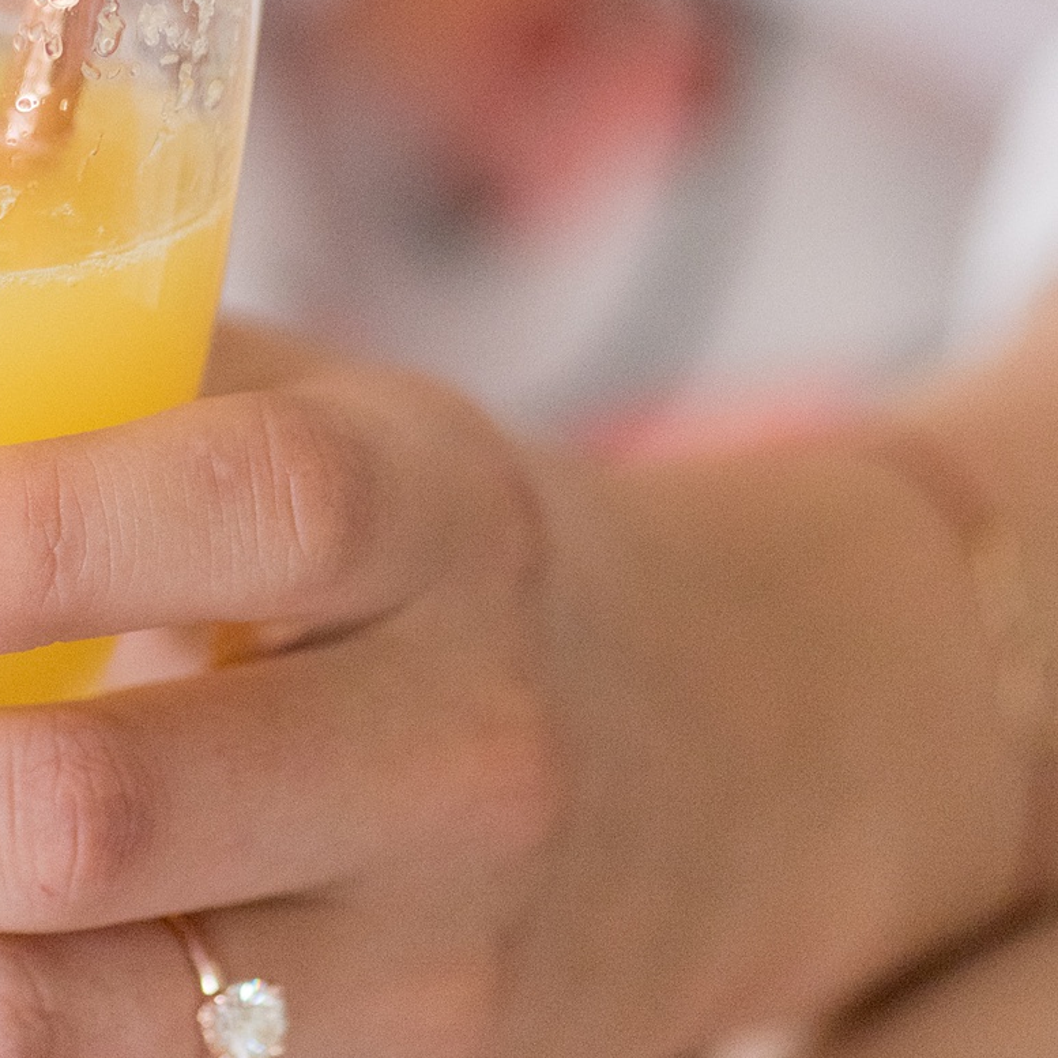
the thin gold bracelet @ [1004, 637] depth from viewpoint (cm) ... 49
